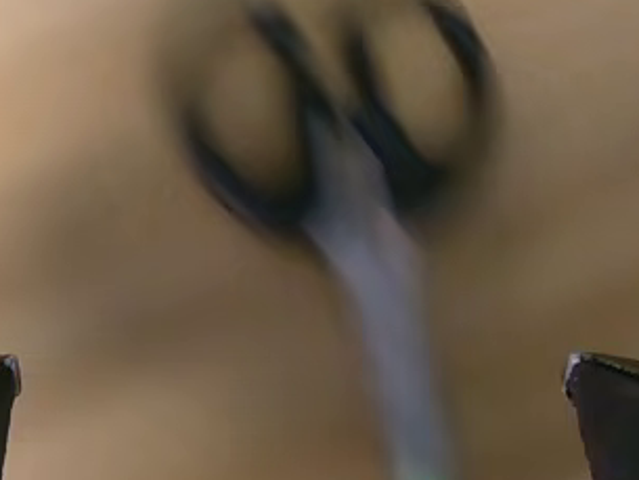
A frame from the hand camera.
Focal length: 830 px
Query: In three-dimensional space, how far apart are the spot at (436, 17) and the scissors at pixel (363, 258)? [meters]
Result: 0.053
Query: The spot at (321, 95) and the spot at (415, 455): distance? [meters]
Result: 0.072
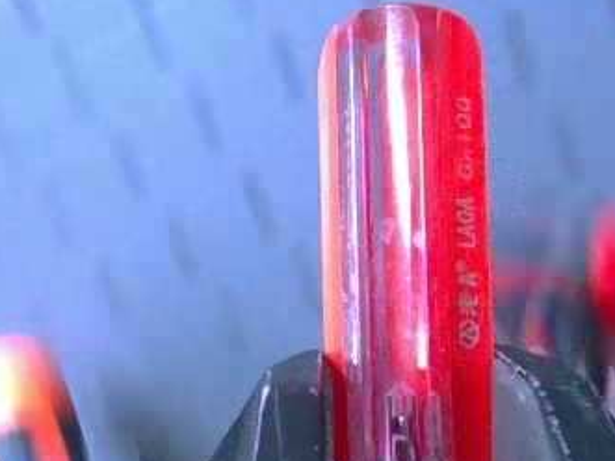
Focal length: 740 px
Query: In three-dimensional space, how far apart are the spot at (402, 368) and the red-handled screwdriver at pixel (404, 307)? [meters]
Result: 0.008
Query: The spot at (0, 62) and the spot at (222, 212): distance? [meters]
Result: 0.066
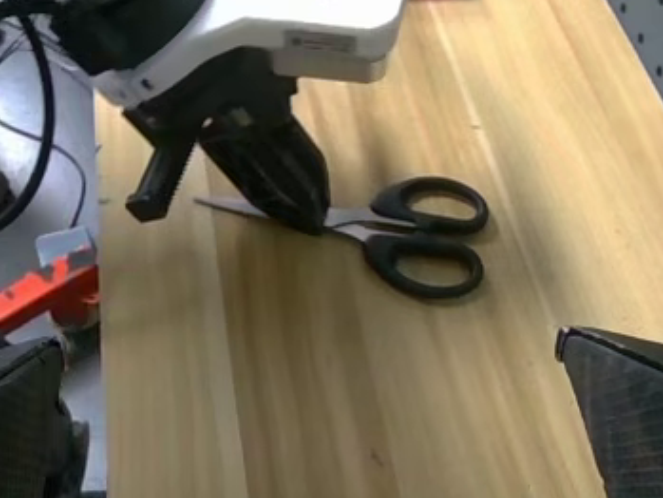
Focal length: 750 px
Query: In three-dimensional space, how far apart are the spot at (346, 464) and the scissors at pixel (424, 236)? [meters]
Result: 0.108
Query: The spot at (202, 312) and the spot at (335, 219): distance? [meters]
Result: 0.075
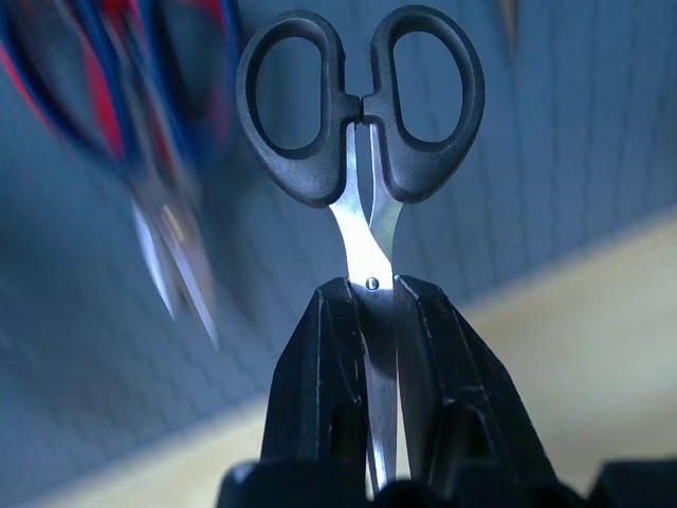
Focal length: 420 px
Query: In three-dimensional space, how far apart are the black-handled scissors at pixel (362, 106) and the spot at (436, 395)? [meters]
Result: 0.068
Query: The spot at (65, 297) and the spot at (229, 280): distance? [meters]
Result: 0.090
